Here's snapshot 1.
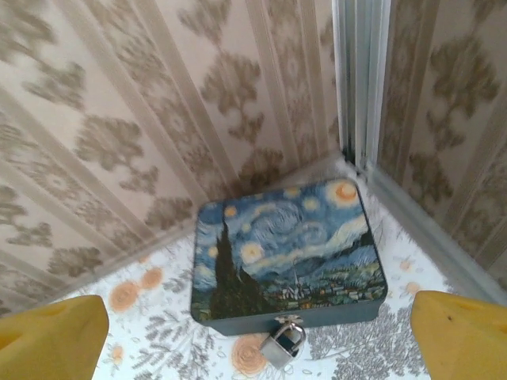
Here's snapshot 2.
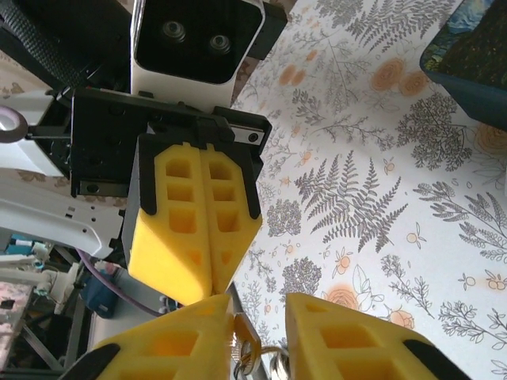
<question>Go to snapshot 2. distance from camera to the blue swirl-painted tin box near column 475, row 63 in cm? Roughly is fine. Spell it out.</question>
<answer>eighteen centimetres</answer>
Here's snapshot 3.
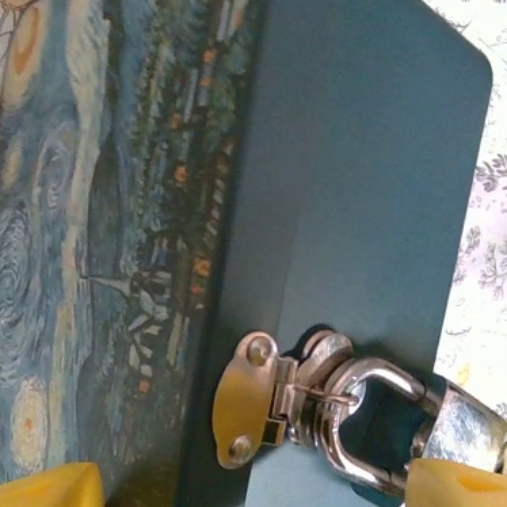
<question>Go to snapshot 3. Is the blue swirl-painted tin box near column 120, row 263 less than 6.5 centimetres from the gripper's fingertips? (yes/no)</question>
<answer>yes</answer>
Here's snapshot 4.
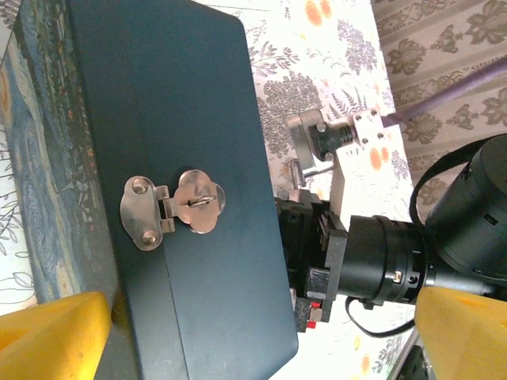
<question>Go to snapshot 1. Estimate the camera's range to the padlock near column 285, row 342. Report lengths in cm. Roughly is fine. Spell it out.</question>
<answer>twenty-eight centimetres</answer>
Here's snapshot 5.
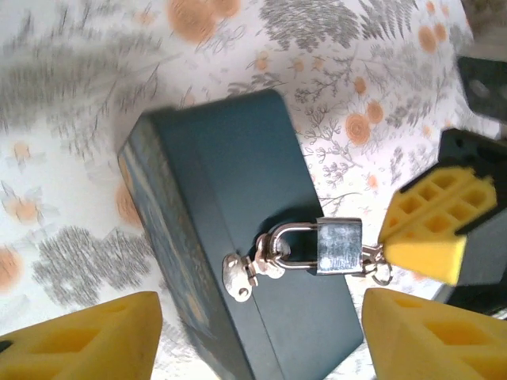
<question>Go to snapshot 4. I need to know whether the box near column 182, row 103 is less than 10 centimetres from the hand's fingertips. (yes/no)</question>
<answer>yes</answer>
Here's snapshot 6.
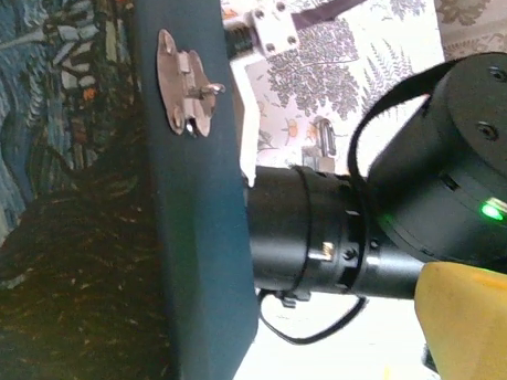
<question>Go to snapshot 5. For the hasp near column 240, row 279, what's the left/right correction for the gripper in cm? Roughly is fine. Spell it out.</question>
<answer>one centimetre left</answer>
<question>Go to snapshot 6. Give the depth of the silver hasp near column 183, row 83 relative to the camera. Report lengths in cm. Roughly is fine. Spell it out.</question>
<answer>eleven centimetres</answer>
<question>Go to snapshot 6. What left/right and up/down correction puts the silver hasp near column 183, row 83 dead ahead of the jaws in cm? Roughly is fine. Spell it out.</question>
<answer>zero centimetres left / three centimetres up</answer>
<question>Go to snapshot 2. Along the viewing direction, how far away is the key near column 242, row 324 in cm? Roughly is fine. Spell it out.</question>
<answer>ten centimetres</answer>
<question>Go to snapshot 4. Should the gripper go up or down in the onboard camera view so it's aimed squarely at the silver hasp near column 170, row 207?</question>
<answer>up</answer>
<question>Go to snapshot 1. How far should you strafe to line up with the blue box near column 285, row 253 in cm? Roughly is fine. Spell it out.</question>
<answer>three centimetres right</answer>
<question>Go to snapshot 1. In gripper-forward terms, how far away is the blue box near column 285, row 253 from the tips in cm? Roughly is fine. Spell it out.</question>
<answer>seventeen centimetres</answer>
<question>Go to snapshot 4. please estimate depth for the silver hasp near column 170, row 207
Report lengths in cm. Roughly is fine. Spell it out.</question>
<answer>ten centimetres</answer>
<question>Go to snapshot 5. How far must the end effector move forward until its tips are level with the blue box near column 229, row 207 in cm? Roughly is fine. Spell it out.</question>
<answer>six centimetres</answer>
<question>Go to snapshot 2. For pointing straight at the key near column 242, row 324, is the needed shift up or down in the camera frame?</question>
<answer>down</answer>
